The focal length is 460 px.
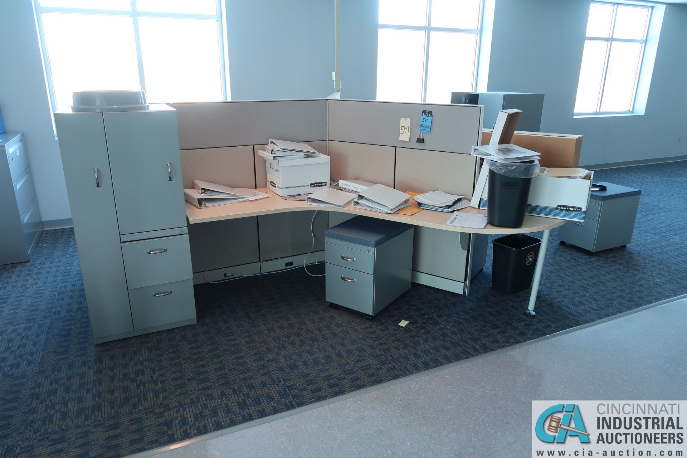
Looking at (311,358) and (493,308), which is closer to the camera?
(311,358)

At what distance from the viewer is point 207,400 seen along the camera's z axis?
1977 millimetres

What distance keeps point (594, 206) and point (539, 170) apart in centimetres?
152

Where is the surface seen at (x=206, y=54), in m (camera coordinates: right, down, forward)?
(-1.34, -1.70, 4.49)

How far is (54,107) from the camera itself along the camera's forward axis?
401 cm

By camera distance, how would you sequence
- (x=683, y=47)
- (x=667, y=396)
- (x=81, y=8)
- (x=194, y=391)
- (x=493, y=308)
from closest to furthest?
(x=667, y=396)
(x=194, y=391)
(x=493, y=308)
(x=81, y=8)
(x=683, y=47)

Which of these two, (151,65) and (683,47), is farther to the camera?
(683,47)

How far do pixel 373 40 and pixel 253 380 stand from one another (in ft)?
13.3

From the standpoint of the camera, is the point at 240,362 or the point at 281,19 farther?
the point at 281,19

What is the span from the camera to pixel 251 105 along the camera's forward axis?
2877mm

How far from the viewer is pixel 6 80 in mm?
3668

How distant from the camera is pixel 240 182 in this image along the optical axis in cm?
298

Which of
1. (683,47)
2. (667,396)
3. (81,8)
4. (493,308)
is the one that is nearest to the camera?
(667,396)

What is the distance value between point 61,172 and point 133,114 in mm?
2383

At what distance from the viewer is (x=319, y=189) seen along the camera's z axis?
2898 mm

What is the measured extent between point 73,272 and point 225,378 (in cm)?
176

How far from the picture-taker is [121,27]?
412cm

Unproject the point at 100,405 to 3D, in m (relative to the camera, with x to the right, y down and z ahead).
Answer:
(-1.02, 0.74, 1.94)

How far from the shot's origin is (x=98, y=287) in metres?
2.31

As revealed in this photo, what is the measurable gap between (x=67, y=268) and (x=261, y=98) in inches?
95.5

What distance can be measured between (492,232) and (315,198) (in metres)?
1.01

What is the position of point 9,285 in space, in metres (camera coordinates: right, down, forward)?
(-2.18, 0.37, 3.00)

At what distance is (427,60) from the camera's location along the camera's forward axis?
5598mm
